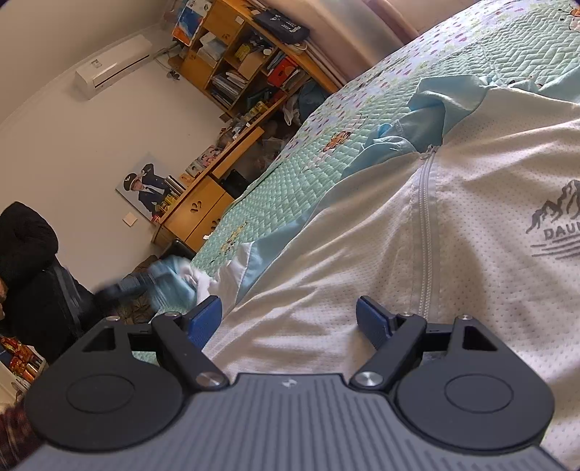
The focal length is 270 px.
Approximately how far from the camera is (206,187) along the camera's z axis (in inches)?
63.17

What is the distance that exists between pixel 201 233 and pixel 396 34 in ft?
6.372

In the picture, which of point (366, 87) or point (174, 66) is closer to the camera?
point (366, 87)

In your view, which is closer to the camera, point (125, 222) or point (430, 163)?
point (430, 163)

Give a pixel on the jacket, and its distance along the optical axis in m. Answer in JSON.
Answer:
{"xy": [417, 235], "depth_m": 0.150}

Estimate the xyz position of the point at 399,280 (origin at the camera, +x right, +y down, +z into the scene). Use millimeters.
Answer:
(61, 26, 143)

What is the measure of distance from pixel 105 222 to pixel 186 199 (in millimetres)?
751

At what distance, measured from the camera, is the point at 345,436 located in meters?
0.039

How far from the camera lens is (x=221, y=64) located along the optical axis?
80.04 inches

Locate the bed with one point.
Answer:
(290,159)

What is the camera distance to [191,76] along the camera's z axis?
222.2cm

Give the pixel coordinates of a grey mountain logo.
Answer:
(555, 217)

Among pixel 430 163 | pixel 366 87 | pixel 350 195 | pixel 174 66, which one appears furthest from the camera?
pixel 174 66

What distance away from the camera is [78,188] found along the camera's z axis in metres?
1.567

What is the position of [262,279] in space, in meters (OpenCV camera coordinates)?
(-0.029, 0.046, 0.276)

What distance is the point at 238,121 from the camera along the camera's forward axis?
229.1 cm

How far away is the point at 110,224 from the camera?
1.679 m

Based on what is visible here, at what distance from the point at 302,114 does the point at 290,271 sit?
82.45 inches

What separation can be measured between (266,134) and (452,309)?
2274mm

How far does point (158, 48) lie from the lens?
2.036 m
